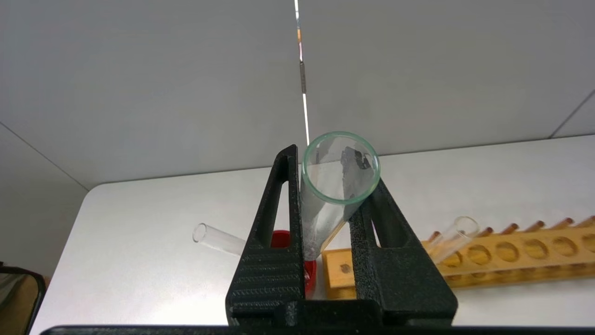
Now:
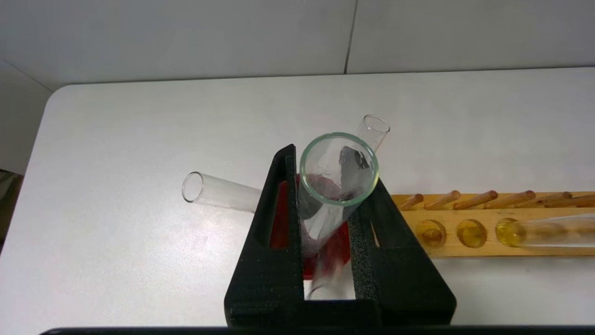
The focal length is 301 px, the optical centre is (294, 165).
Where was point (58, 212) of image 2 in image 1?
[85, 283]
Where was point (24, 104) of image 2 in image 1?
[62, 201]
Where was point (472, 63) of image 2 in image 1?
[400, 149]
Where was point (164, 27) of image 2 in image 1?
[179, 140]
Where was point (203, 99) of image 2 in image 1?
[205, 188]
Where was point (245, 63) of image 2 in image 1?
[236, 160]
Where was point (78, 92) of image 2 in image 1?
[109, 189]
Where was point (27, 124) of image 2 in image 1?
[58, 219]
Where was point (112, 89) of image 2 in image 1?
[135, 185]
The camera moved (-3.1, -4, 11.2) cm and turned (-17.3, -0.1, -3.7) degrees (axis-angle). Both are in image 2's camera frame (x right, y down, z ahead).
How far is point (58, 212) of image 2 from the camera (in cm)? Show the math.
Same point in image 1: (85, 283)
Lens distortion: small
Corrected for the turn = (85, 283) rotated by (17.3, 0.1, 3.7) degrees = (95, 174)
Disparity in y = 174 - 212 = -38 px
Pixels from centre = 174 - 165 = 9 px
Depth = (focal length × move down - pixels from centre × move ahead) / disparity = (301 × (-4) - 9 × 11.2) / (-38) = (-1204 - 100.8) / (-38) = -1304.8 / (-38) = 34.3 cm
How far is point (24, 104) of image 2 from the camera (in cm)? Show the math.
Same point in image 1: (62, 201)
Lens distortion: small
Corrected for the turn = (62, 201) rotated by (17.3, 0.1, 3.7) degrees = (60, 94)
Disparity in x = 60 - 24 = 36 px
Pixels from centre = 60 - 294 = -234 px
Depth = (focal length × move right - pixels from centre × move ahead) / disparity = (301 × (-3.1) - (-234) × 11.2) / 36 = (-933.1 - (-2620.8)) / 36 = 1687.7 / 36 = 46.9 cm
